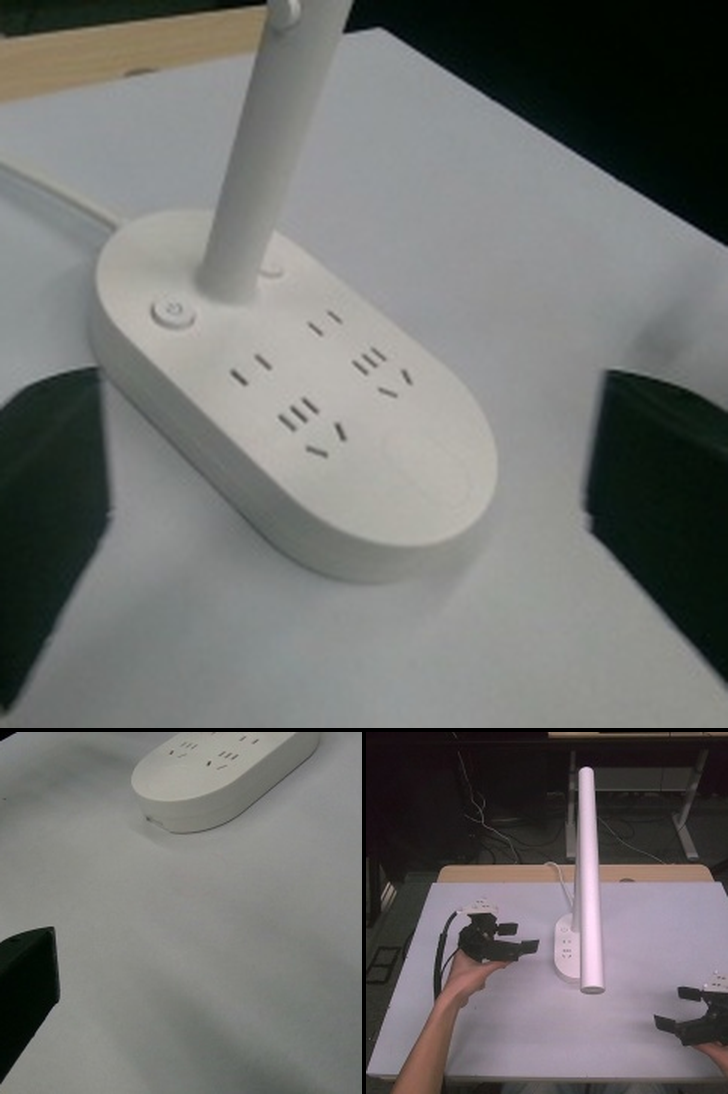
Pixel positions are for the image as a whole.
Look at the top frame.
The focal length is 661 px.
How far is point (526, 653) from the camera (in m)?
0.231
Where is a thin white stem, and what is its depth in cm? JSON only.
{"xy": [268, 137], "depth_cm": 20.5}
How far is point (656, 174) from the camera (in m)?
0.586
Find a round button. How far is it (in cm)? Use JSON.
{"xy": [171, 314], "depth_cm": 24.1}
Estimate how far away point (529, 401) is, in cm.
31.9
